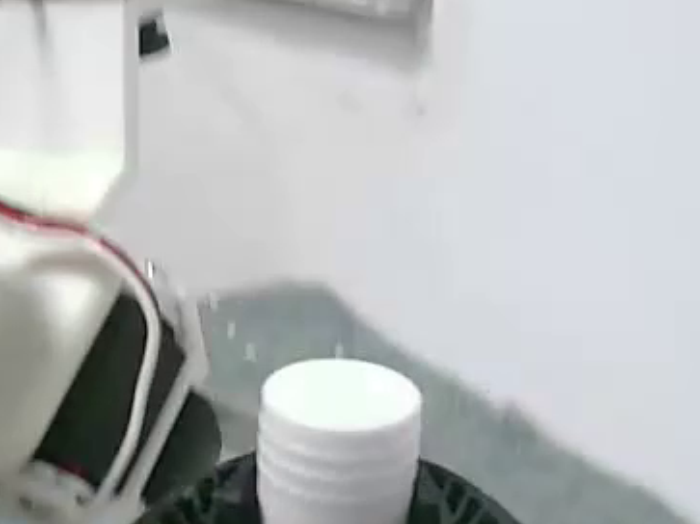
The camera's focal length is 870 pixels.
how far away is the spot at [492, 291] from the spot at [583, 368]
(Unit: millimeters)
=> The distance is about 90 mm.
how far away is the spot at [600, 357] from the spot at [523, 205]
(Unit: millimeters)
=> The distance is about 115 mm.
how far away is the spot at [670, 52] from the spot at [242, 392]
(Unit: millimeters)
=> The distance is about 342 mm.
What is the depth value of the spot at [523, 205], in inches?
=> 23.3 in from the camera.
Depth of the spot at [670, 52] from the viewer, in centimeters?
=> Roughly 48.7 cm from the viewpoint.
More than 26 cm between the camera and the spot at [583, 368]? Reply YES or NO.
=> YES
